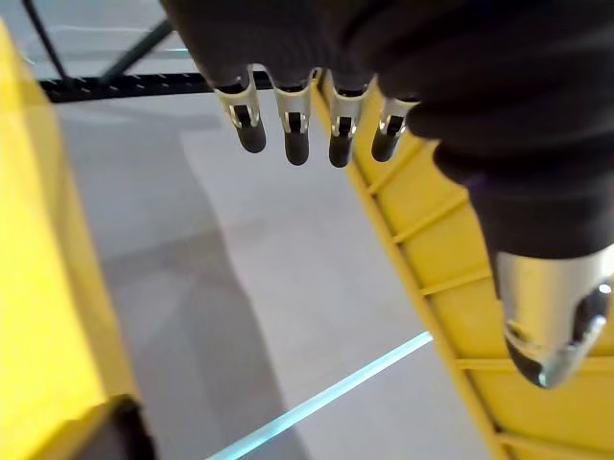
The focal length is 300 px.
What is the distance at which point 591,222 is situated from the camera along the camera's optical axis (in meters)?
0.069

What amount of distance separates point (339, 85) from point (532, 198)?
0.114 meters

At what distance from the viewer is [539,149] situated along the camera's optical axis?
7.1 centimetres

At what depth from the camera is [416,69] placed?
5.9 cm

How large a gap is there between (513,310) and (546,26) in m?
0.105

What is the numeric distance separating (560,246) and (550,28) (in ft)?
0.166

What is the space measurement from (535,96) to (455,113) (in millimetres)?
14

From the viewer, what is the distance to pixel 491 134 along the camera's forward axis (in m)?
0.069

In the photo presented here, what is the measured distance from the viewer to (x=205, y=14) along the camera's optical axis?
66mm

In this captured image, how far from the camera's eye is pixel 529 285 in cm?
9.0

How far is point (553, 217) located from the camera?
7.0cm

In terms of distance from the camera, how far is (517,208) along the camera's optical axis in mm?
72

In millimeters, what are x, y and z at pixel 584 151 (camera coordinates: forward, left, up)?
(67, -60, 21)

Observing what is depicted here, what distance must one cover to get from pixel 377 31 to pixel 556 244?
0.213ft

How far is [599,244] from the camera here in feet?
0.241

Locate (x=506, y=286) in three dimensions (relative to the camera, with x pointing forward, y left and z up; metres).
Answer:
(0.103, -0.066, -0.013)

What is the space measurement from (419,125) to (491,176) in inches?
0.82

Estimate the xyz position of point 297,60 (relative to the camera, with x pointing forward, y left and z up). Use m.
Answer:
(0.076, 0.004, 0.047)
